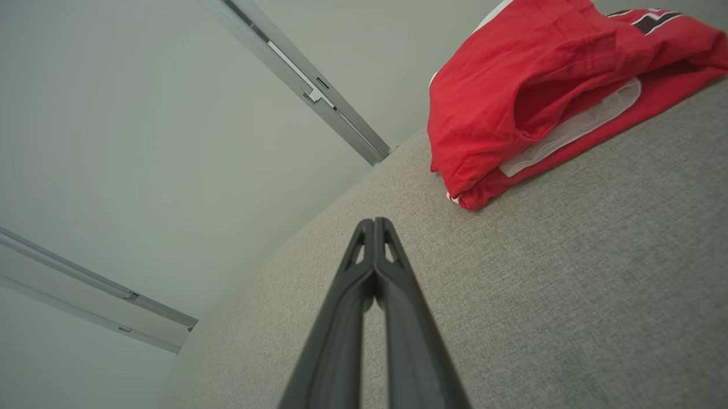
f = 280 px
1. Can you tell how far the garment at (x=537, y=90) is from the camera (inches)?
7.3 in
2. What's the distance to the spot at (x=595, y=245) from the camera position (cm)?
16.6 cm
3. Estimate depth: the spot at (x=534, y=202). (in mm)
208 mm
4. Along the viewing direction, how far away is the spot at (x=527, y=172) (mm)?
217 mm
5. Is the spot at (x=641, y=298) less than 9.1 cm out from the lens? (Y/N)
N
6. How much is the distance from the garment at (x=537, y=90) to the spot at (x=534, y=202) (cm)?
7.9 cm
